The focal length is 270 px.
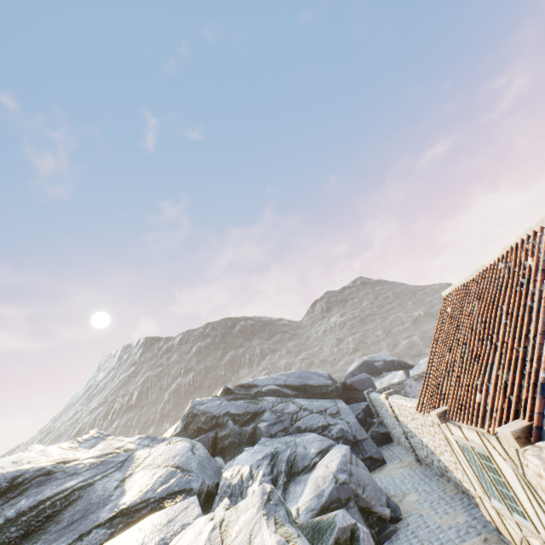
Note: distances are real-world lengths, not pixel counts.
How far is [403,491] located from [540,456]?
397 inches

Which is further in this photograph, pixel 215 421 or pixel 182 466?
pixel 215 421

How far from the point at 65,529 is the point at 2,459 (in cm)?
726

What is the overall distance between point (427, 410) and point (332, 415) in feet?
33.9

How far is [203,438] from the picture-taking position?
1703 centimetres

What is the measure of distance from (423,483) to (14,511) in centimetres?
1430

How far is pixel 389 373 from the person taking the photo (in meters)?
26.9

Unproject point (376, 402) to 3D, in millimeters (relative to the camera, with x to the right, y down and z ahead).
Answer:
(6801, 8466, 17766)

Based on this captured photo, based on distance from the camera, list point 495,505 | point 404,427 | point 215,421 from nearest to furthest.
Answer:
1. point 495,505
2. point 404,427
3. point 215,421

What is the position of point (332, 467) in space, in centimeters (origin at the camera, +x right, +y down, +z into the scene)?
(219, 708, 992)

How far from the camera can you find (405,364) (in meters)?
28.4

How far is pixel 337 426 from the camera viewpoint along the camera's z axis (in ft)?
51.9

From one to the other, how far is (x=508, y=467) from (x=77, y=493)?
12980mm

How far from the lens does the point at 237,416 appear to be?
18.1 m

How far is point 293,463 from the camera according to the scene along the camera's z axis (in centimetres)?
1151

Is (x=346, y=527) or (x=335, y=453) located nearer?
(x=346, y=527)

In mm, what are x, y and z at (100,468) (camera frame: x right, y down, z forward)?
(-7020, 8030, 11148)

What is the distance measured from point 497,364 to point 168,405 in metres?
86.6

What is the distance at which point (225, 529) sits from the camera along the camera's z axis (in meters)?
4.83

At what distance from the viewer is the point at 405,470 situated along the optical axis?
12.8 m

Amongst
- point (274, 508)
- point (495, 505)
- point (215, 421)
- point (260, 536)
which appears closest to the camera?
point (260, 536)

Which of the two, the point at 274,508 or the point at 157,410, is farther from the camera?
the point at 157,410

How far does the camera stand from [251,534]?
14.1ft
